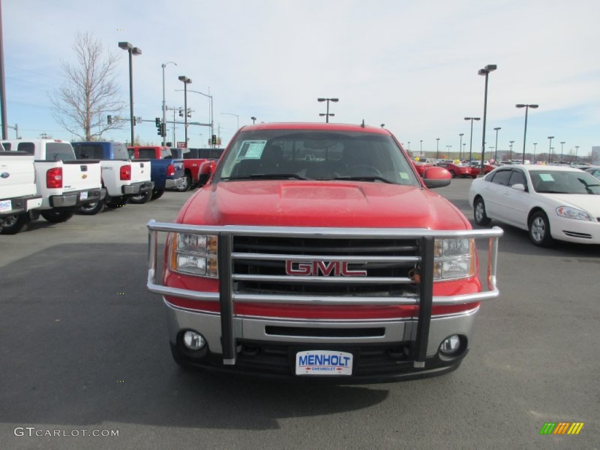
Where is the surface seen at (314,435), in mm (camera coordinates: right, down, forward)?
(89, 1250, 2689)

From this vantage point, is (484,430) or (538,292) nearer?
(484,430)

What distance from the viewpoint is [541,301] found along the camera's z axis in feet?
17.5

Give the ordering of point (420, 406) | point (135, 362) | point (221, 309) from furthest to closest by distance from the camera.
point (135, 362) > point (420, 406) > point (221, 309)

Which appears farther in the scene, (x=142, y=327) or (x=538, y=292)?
(x=538, y=292)

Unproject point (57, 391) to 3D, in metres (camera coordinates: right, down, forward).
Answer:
(-1.69, 1.16, 3.15)

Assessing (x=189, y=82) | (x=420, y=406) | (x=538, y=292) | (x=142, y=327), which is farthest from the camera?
(x=189, y=82)

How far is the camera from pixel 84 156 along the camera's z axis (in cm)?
1403

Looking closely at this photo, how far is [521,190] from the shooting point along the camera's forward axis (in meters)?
9.46

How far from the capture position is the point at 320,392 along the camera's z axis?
316 centimetres

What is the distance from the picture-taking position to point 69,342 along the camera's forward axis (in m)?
3.97

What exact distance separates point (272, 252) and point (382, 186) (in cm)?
139

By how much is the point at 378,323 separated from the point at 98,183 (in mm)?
9818

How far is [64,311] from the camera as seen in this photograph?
473 centimetres

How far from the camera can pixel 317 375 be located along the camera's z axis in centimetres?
260

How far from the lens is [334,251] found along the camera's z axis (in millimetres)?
2549

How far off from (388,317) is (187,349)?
1233mm

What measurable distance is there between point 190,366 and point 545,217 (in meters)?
7.84

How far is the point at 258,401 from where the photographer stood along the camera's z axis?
3043mm

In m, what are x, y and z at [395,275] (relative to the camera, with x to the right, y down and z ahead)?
(0.56, 0.30, 2.67)

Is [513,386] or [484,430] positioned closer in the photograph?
[484,430]

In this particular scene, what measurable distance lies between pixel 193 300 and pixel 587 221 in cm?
772

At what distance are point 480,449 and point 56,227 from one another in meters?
10.1
